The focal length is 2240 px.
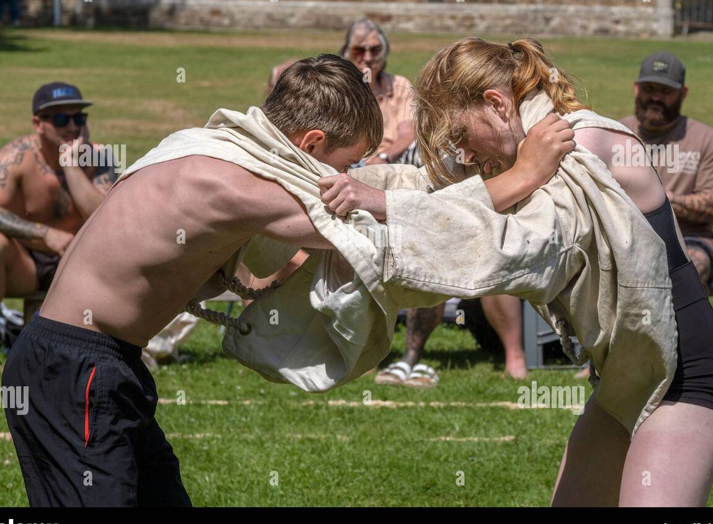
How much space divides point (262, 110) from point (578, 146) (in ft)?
3.07

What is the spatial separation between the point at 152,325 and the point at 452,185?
97cm

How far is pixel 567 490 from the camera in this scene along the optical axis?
718 centimetres

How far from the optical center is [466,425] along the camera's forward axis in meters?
12.1

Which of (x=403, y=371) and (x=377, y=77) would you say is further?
(x=377, y=77)

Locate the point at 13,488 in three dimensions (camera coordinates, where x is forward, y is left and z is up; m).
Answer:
(10.17, 1.55, -1.03)

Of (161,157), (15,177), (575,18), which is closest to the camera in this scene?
(161,157)

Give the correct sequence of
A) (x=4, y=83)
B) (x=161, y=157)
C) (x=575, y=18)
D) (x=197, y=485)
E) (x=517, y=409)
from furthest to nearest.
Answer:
(x=575, y=18)
(x=4, y=83)
(x=517, y=409)
(x=197, y=485)
(x=161, y=157)

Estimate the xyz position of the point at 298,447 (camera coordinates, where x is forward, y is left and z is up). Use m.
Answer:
(11.37, 0.29, -0.94)

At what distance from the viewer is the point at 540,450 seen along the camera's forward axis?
11.3 meters

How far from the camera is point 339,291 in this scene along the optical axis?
5.89 metres

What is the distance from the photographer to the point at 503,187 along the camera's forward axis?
5952mm

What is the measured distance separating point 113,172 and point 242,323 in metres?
9.66

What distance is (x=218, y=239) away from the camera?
6.04 m

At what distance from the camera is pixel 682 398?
6424 mm

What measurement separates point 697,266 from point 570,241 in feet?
28.8

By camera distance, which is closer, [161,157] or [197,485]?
[161,157]

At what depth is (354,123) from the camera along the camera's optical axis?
632 cm

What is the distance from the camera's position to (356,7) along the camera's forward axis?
5861 centimetres

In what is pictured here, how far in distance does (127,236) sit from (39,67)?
40442 millimetres

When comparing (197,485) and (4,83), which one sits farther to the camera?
(4,83)

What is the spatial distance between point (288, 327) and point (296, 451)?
4.90m

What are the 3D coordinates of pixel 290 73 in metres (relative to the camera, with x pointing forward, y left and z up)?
(6.31, 0.19, 0.53)
